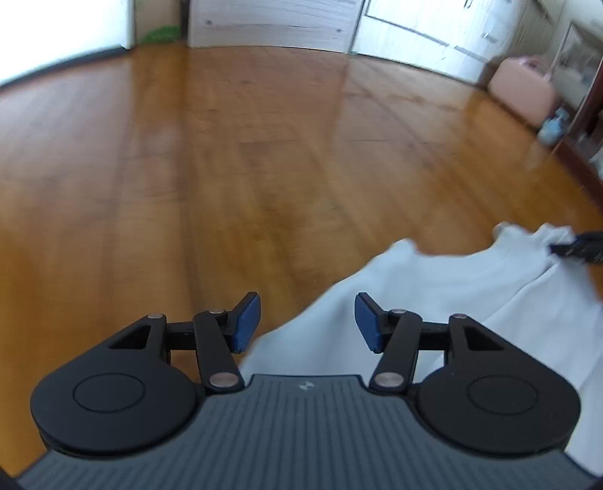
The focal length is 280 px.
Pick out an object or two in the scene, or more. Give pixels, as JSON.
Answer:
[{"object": "white garment", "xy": [452, 294]}, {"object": "wooden floor", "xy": [245, 158]}, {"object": "pink case", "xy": [524, 90]}]

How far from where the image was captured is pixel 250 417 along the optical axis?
52 mm

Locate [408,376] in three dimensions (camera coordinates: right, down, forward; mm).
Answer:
(27, 34, 65)

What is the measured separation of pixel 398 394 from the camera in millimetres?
60

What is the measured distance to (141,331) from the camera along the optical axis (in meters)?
0.081

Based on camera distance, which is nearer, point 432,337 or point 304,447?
point 304,447

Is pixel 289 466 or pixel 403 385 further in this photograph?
pixel 403 385

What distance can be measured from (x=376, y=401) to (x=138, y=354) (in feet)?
0.219

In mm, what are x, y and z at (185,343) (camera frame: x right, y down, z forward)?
(-40, 32, 83)

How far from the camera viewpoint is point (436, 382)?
6.0cm

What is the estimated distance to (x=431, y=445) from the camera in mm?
42

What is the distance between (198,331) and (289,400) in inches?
1.62

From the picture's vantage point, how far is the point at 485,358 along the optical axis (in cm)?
6.6

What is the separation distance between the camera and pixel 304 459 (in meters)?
0.042

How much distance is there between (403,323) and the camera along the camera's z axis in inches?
3.62

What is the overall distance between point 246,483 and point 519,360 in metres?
0.080

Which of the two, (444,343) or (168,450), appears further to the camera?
(444,343)
